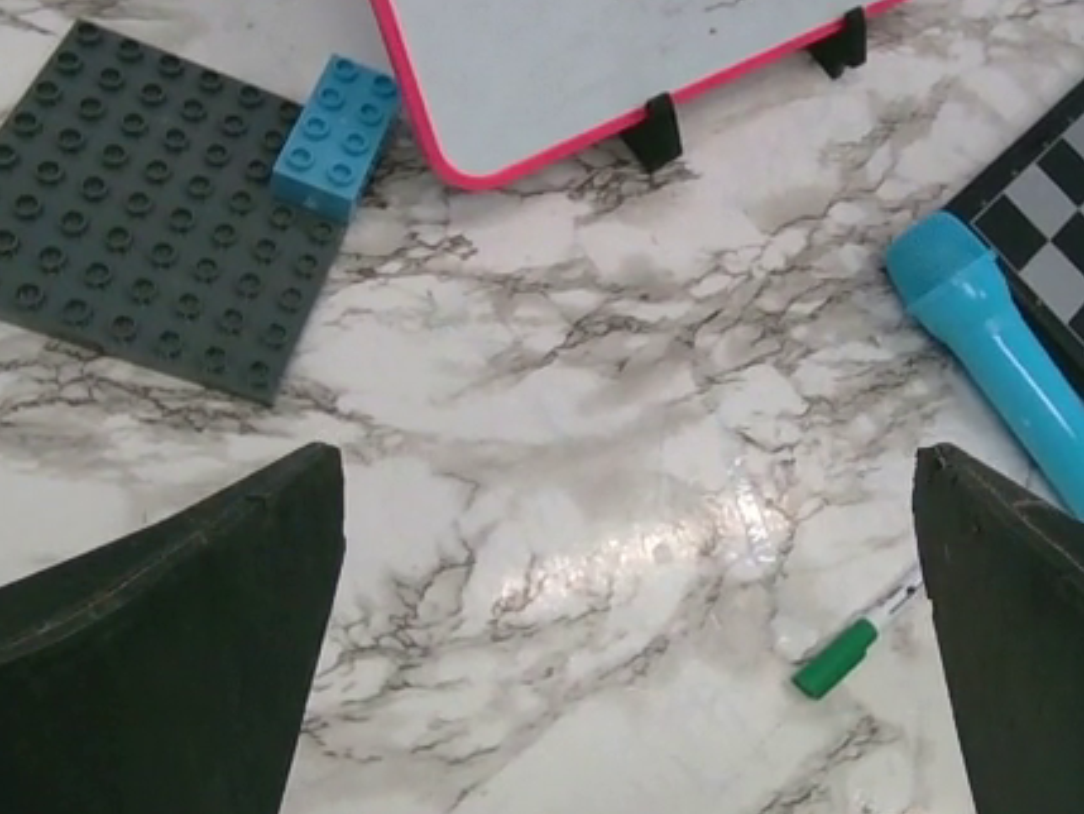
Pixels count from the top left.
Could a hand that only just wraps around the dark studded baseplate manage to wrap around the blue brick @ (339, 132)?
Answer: yes
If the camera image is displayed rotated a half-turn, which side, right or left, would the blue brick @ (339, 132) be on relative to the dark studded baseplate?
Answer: left
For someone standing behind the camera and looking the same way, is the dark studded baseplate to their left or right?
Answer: left
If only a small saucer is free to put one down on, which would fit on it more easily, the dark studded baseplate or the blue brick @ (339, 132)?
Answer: the blue brick
